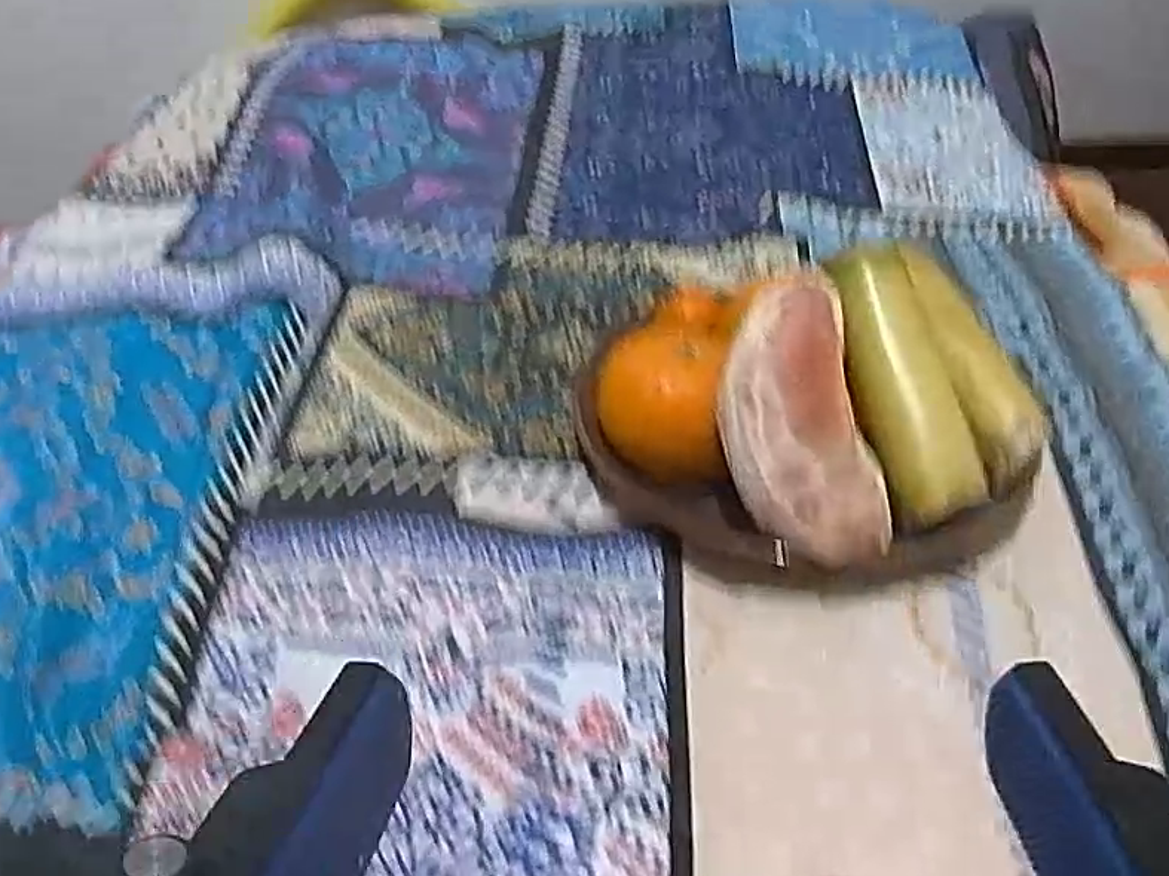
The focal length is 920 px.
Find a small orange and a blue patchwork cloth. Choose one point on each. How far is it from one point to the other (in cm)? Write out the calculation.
Small orange: at (654, 392), depth ~ 32.5 cm
Blue patchwork cloth: at (373, 150), depth ~ 50.6 cm
Gap in the image plane ~ 23.8 cm
Depth gap = 50.6 - 32.5 = 18.1 cm
Distance = sqrt(gap in the image plane**2 + depth gap**2) = sqrt(23.8**2 + 18.1**2) = 29.9 cm
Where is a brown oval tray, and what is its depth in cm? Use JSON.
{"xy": [703, 518], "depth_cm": 33.0}
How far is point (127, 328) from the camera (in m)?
0.368
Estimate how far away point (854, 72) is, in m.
0.608
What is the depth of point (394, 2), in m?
1.188
